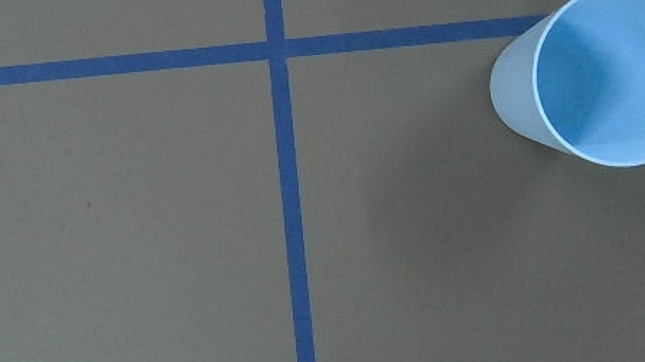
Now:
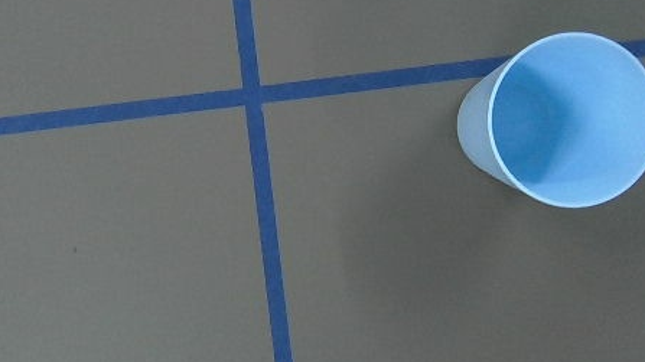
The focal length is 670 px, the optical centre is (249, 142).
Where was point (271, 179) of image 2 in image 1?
[294, 137]
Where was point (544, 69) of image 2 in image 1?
[585, 26]
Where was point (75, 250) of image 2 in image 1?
[89, 206]
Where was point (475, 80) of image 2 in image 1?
[509, 38]
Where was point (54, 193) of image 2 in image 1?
[67, 147]
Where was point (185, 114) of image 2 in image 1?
[206, 67]
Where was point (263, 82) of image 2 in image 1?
[288, 36]
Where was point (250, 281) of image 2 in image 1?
[269, 243]
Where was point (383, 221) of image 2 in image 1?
[409, 183]
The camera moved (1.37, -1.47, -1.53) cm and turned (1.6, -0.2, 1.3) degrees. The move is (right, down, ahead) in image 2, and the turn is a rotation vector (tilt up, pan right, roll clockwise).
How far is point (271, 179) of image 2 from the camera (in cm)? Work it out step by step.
Match in image 1: (294, 137)
Lens distortion: small
With the camera's turn undone = (294, 137) rotated by (-1.6, 0.2, -1.3) degrees = (296, 155)
Shift in x = 296 - 271 = 25 px
Pixels from centre = 296 - 249 = 47 px
Depth = (focal length * move right - pixels from centre * move ahead) / shift = (670 * 1.37 - 47 * (-1.53)) / 25 = (917.9 - (-71.91)) / 25 = 989.81 / 25 = 39.6 cm
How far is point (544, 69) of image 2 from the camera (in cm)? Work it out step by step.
Match in image 1: (585, 26)
Lens distortion: small
With the camera's turn undone = (585, 26) rotated by (-1.6, 0.2, -1.3) degrees = (584, 37)
Shift in x = 584 - 544 = 40 px
Pixels from centre = 584 - 249 = 335 px
Depth = (focal length * move right - pixels from centre * move ahead) / shift = (670 * 1.37 - 335 * (-1.53)) / 40 = (917.9 - (-512.55)) / 40 = 1430.45 / 40 = 35.8 cm
